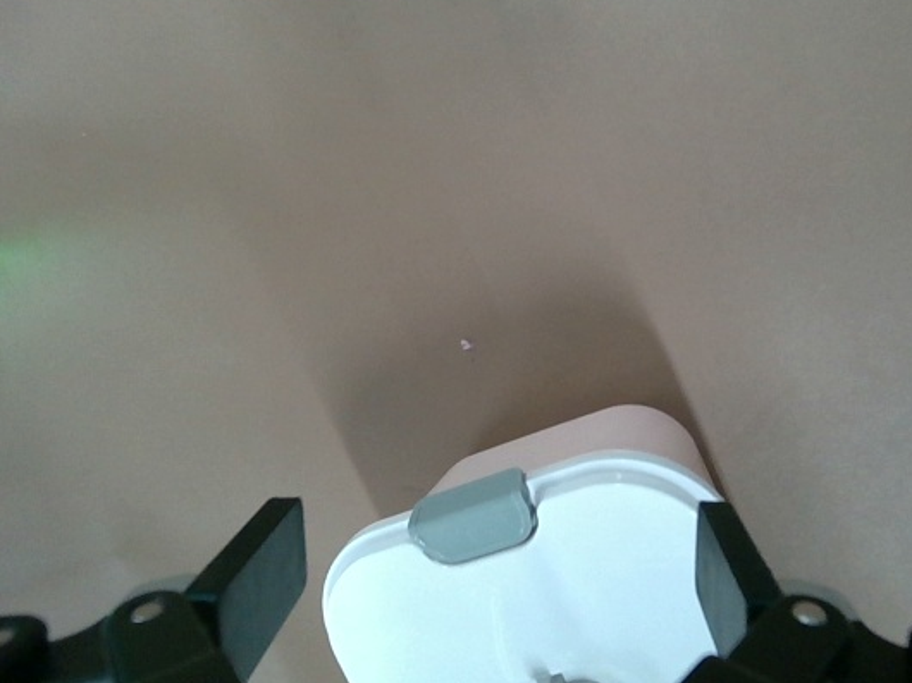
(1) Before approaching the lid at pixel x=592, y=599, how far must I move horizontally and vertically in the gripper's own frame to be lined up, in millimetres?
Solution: right by 35 millimetres, then down by 106 millimetres
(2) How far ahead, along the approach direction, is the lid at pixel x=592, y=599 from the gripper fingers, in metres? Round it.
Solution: 0.15 metres
